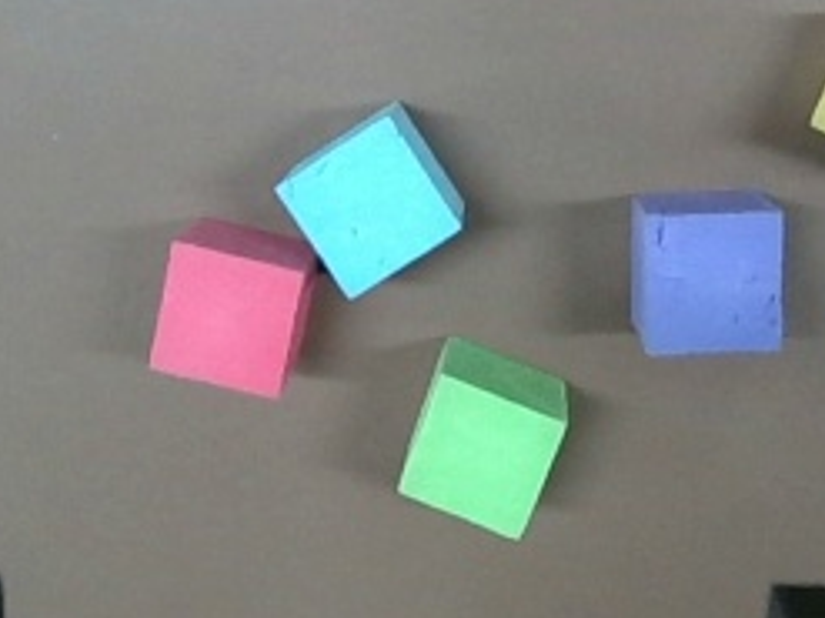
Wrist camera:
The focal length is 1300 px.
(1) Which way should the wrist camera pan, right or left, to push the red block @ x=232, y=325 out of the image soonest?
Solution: Right
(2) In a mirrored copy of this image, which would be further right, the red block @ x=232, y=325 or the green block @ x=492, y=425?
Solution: The red block
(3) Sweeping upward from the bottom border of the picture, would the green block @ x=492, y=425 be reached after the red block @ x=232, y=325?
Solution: No
